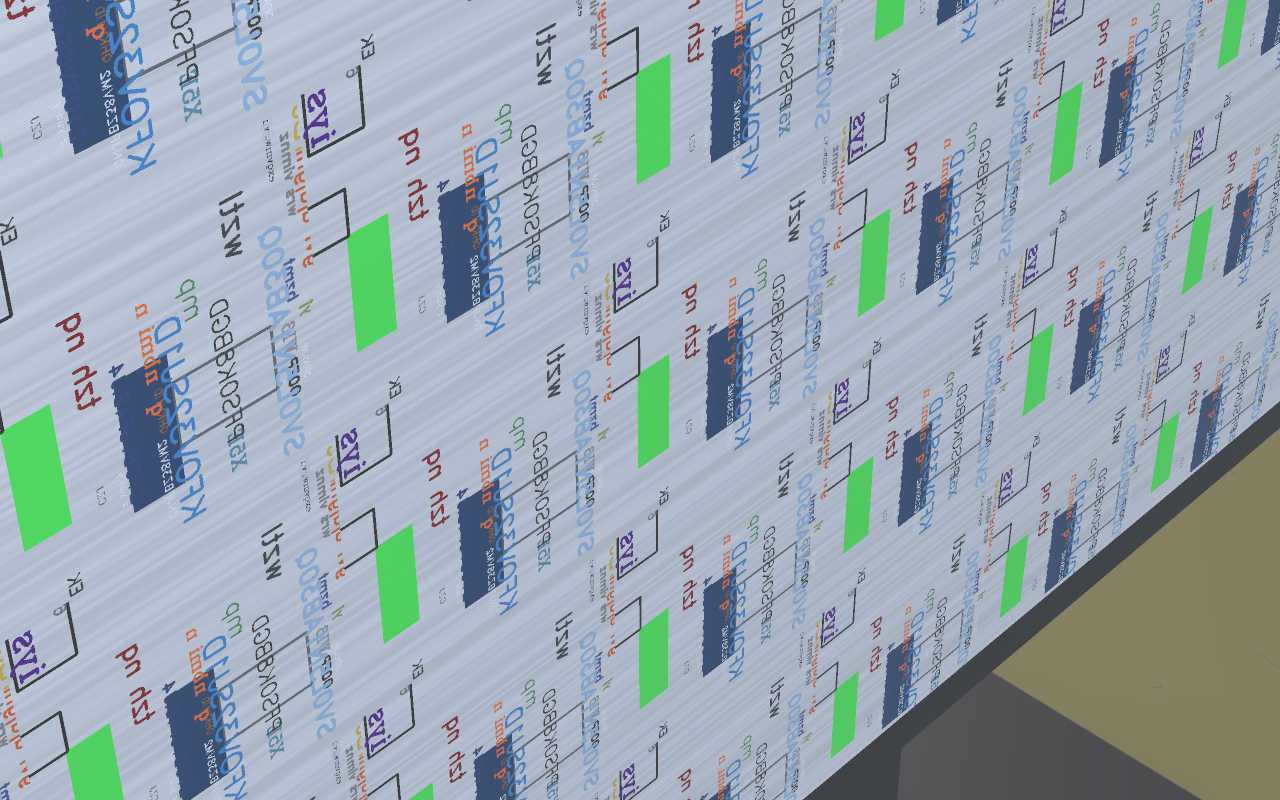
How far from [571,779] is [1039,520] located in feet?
0.473

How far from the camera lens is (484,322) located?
381 millimetres

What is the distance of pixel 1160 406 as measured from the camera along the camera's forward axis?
1.896 feet

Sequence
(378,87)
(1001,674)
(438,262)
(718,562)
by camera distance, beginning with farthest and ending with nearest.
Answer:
(1001,674) → (718,562) → (438,262) → (378,87)

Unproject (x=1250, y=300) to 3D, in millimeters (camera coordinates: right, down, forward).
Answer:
(137, -22, 589)

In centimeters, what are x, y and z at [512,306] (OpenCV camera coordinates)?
(-1.9, -1.4, 38.5)

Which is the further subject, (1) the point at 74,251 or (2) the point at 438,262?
(2) the point at 438,262

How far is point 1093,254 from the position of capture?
520 mm

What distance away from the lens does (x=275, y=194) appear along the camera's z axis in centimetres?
33.6

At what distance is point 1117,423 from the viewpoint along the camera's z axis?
0.565 m

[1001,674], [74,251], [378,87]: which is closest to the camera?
[74,251]

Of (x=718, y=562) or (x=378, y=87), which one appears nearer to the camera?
(x=378, y=87)

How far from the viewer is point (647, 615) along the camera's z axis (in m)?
0.453

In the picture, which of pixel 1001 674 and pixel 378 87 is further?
pixel 1001 674

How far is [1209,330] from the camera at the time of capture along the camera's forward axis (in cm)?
57.9

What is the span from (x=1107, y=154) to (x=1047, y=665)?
0.223m

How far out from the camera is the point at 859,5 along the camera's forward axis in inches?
16.45

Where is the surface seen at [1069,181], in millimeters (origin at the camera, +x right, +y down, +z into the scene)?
(82, -42, 498)

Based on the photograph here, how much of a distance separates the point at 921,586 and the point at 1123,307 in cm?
7.2

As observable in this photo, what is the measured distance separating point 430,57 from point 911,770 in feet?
1.138

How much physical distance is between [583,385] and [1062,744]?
0.949ft

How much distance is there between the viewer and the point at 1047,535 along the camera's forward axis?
0.563 m

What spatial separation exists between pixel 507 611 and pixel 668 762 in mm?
75
